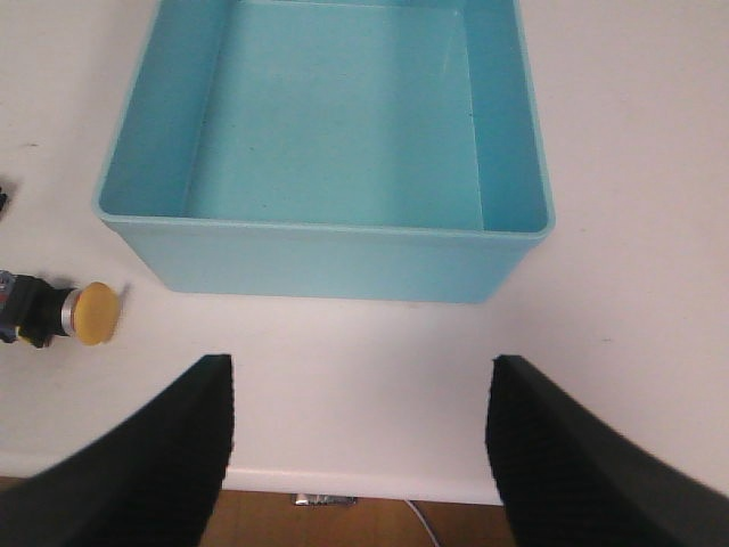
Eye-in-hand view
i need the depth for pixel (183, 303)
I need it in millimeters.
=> about 374 millimeters
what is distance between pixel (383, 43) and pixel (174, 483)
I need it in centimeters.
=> about 46 centimeters
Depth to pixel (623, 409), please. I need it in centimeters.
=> about 35 centimeters
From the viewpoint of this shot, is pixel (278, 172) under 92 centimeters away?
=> yes
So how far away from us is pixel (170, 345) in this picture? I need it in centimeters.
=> about 36 centimeters
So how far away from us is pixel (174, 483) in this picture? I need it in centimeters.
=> about 8 centimeters
